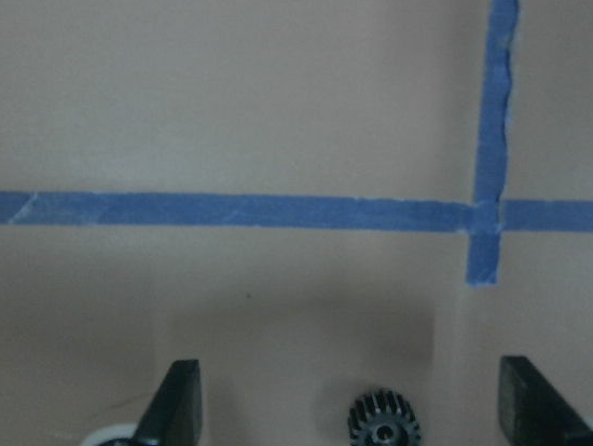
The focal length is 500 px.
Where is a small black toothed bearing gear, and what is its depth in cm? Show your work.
Pixel: (383, 419)
Endpoints: (348, 417), (415, 417)
Apparent size = 415 - 348 = 67 px
Real size: about 2.1 cm
Depth = focal length * real size / apparent size = 500 * 2.1 / 67 = 15.7 cm
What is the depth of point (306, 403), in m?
0.161
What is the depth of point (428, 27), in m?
0.147
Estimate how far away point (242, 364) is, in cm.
15.8
